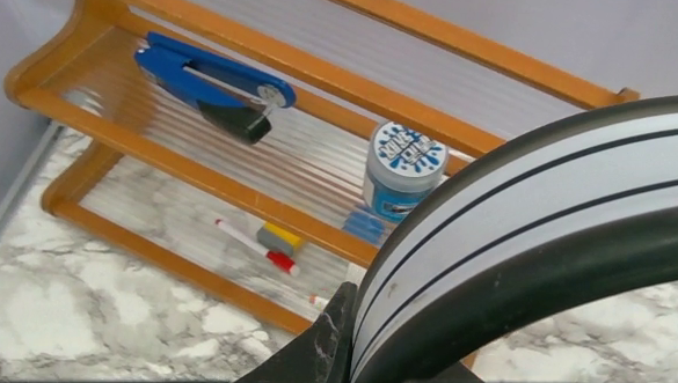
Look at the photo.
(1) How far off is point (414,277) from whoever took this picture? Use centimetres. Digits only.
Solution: 8
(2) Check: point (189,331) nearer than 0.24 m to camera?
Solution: No
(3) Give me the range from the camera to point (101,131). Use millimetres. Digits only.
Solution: 474
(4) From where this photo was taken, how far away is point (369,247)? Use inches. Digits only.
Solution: 17
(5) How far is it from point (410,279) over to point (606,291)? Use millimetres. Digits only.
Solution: 32
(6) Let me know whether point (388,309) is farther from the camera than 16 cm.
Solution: No
